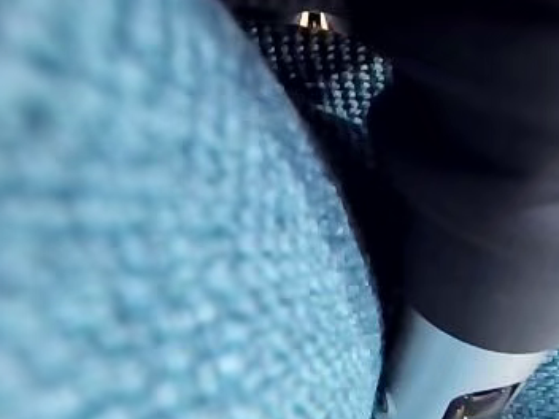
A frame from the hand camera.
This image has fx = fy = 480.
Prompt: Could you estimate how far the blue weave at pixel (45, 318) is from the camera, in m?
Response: 0.047 m.

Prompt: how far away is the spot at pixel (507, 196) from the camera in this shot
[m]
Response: Approximately 0.057 m.

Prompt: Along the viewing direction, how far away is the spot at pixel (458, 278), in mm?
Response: The depth is 67 mm.

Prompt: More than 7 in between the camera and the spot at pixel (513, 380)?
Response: nope

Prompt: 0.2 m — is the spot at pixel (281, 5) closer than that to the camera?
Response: yep

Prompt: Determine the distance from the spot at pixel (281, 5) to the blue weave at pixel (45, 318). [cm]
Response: It comes to 6.7 cm.

